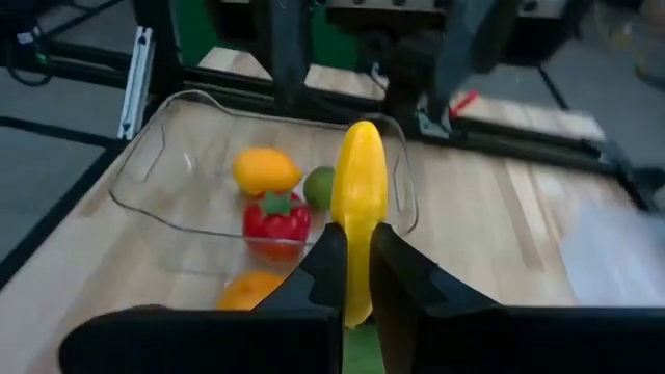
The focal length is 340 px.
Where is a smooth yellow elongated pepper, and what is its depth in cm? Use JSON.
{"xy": [358, 204], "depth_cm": 10.0}
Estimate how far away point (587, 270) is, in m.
0.390
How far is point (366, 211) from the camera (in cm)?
10.0
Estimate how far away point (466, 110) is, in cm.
61.3
